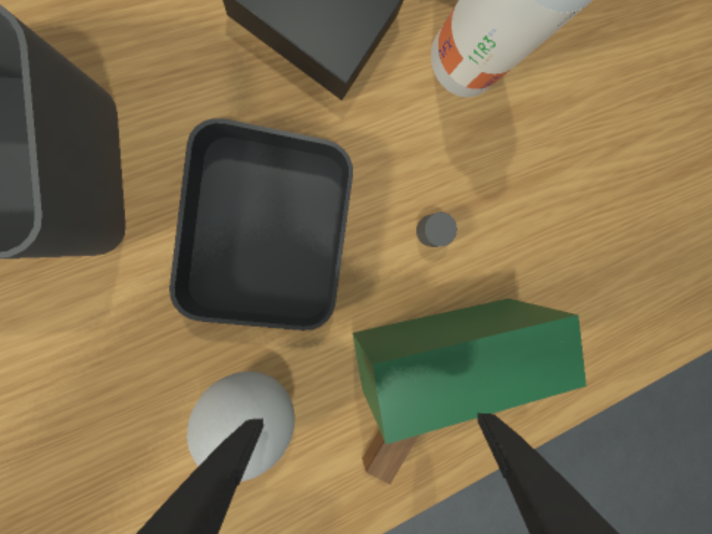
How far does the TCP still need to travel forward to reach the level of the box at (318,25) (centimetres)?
11.0
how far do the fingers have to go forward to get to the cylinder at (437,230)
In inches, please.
4.3
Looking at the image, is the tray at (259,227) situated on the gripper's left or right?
left
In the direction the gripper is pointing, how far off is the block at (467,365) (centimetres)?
3.8
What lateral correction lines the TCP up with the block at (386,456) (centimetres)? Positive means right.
+1.3
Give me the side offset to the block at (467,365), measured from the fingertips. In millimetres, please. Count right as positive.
+60
